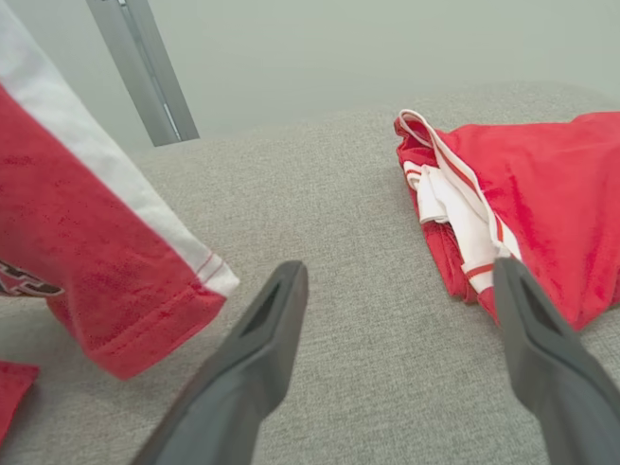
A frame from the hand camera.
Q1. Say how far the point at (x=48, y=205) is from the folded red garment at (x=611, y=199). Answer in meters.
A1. 0.242 meters.

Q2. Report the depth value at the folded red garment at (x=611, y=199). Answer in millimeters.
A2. 219 millimeters.

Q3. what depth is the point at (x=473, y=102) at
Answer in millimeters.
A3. 417 millimeters.

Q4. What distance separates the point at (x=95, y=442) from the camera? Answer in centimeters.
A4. 20.3 centimeters.

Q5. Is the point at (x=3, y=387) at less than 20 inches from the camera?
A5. Yes.

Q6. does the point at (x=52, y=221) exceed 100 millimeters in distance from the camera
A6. Yes.

